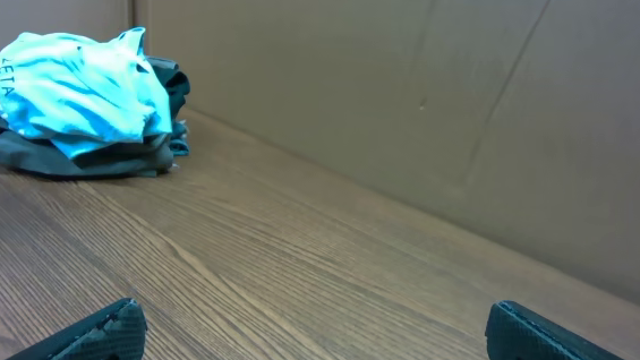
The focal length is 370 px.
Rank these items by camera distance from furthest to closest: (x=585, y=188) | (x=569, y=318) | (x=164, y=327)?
1. (x=585, y=188)
2. (x=569, y=318)
3. (x=164, y=327)

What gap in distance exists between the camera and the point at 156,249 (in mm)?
396

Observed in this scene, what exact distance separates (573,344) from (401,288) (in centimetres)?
37.8

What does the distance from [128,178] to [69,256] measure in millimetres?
186

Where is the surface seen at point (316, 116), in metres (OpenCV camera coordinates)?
(-0.007, -0.121, 0.700)

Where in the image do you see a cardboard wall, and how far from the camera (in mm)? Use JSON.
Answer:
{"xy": [467, 118], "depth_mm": 562}

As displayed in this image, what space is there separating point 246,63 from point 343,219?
0.403m

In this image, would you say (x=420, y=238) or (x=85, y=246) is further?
(x=420, y=238)

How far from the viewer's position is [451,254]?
528mm

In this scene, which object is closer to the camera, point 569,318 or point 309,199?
point 569,318

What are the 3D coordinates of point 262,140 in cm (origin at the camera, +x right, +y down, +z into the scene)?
(-12.5, -8.4, 79.3)

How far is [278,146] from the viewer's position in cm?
77.5

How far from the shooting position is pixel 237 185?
0.581 metres

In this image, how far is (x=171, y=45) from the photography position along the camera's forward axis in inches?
33.80

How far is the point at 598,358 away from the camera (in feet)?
0.205

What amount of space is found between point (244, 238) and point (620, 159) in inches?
19.57

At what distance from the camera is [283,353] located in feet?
1.019

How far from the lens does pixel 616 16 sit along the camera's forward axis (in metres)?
0.440
